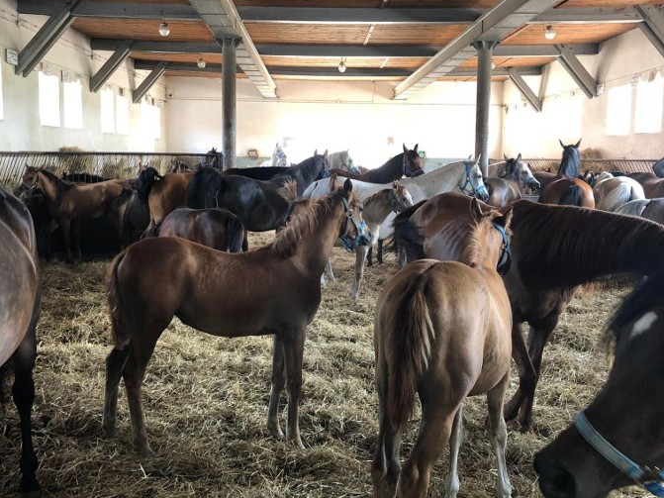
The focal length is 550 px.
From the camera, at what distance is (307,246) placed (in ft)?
11.2

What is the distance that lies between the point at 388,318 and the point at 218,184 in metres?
6.25

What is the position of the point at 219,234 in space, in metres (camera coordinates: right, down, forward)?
(-1.15, -0.15, 5.54)

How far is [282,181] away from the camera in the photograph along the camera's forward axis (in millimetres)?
9435

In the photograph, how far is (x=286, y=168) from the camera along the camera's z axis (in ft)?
35.9

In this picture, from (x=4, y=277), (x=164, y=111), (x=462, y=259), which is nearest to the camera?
(x=4, y=277)

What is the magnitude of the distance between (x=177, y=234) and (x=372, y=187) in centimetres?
376

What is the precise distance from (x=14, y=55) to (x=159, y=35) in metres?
4.81

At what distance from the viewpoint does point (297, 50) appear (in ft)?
50.3

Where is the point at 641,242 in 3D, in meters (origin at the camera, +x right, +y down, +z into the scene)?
(1.78, -0.04, 3.16)

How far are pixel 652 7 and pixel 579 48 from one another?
4.36 meters

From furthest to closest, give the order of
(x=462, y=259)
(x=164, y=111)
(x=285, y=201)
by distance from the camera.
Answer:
(x=164, y=111) > (x=285, y=201) > (x=462, y=259)

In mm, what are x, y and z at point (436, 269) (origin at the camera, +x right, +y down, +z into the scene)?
(411, 81, 2156)

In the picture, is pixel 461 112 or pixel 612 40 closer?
pixel 612 40

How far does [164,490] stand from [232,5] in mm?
8796

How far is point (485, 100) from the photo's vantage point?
468 inches

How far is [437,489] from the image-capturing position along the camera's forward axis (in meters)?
2.67

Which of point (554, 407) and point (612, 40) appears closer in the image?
point (554, 407)

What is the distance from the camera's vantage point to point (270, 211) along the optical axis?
27.5 feet

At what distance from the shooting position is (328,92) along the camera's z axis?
23.0m

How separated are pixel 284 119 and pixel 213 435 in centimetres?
2090

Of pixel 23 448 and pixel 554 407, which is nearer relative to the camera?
pixel 23 448

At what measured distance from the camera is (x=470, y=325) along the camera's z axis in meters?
2.08
